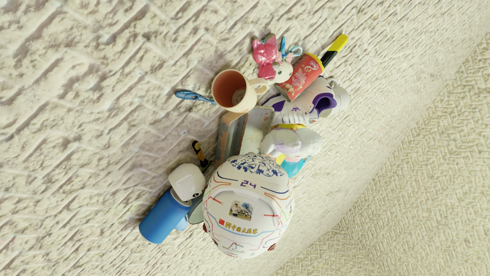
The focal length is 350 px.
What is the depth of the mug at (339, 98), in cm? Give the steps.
Edges: (332, 77), (324, 117)
True span across the line of sight ≈ 13.3 cm
Span in the image = √((332 − 324)² + (117 − 77)²) = 41 px
Depth = focal length × true span / span in the image = 350 × 13.3 / 41 = 113.5 cm
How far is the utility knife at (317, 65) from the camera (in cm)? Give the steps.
Edges: (348, 38), (293, 93)
True span across the line of sight ≈ 21.5 cm
Span in the image = √((348 − 293)² + (93 − 38)²) = 78 px
Depth = focal length × true span / span in the image = 350 × 21.5 / 78 = 96.5 cm
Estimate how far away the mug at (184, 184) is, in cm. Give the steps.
Edges: (178, 165), (197, 196)
True span across the line of sight ≈ 8.8 cm
Span in the image = √((197 − 178)² + (196 − 165)²) = 36 px
Depth = focal length × true span / span in the image = 350 × 8.8 / 36 = 85.6 cm
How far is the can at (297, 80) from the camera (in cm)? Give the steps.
Edges: (281, 94), (317, 58)
True span across the line of sight ≈ 13.4 cm
Span in the image = √((317 − 281)² + (94 − 58)²) = 51 px
Depth = focal length × true span / span in the image = 350 × 13.4 / 51 = 92.0 cm
